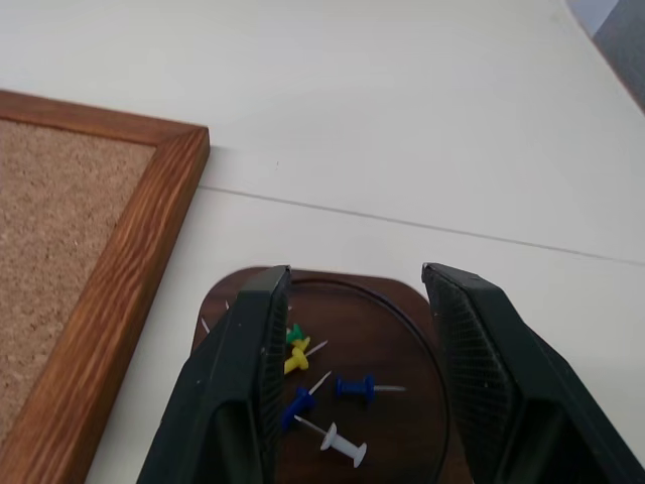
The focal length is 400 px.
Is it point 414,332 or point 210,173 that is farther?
point 210,173

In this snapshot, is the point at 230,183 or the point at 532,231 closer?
the point at 230,183

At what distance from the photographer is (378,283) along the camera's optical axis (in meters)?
0.16

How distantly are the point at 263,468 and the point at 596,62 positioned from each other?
1.476ft

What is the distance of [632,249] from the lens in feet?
0.71

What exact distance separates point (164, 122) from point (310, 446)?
0.16 m

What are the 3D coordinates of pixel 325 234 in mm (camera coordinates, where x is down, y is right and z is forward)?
(-4, 3, 182)

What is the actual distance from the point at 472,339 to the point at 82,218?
14.6 centimetres

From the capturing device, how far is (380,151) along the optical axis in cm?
22.5

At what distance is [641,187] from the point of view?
0.25m

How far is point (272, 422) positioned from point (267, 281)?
30mm

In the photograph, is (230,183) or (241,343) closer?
(241,343)

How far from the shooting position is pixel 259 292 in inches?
3.11

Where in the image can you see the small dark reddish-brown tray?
(393, 333)

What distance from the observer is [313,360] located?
139 mm

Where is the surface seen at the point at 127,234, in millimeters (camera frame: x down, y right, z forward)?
(-3, -72, 148)

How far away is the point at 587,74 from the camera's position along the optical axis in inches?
13.48

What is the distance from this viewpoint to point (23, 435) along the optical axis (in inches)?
4.17
